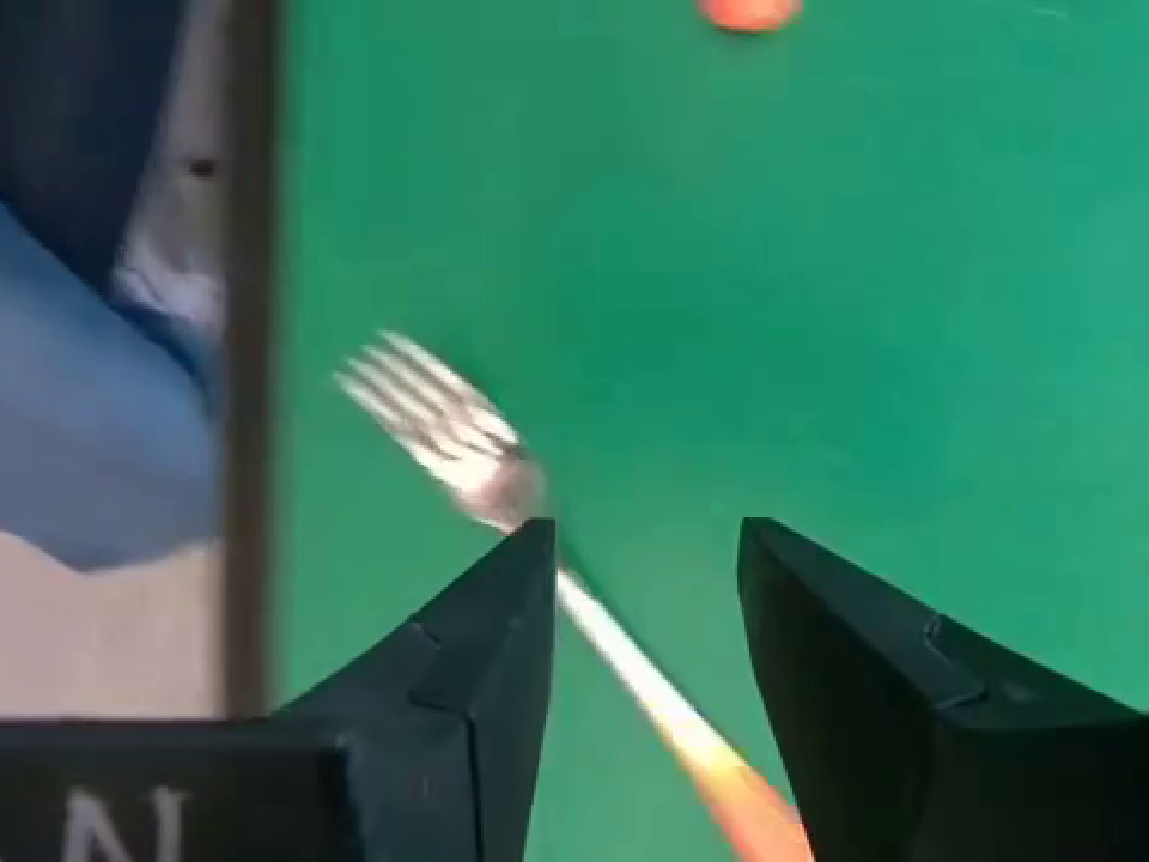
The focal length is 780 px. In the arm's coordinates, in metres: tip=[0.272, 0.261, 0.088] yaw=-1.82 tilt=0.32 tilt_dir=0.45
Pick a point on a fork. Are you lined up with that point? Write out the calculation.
Fork: at (400, 384)
Where the gripper would land: (707, 467)
Gap right in the image ≈ -0.077 m
Gap up in the image ≈ 0.020 m
Image right, in the arm's axes = (cos(yaw), sin(yaw)) = (cos(-1.82), sin(-1.82)) = (-0.247, -0.969)
Image up, in the arm's axes = (-sin(yaw), cos(yaw)) = (0.969, -0.247)
Move = gap right × image right + gap up × image up = -0.077 × (-0.247, -0.969) + 0.020 × (0.969, -0.247) = (0.038, 0.070) m
Goal = tip + move = (0.272, 0.261) + (0.038, 0.070) = (0.310, 0.331) m
Length of the move = √(0.038² + 0.070²) = 0.080 m
Lined up (within 0.02 m)? 0.080 ≥ 0.02, so no
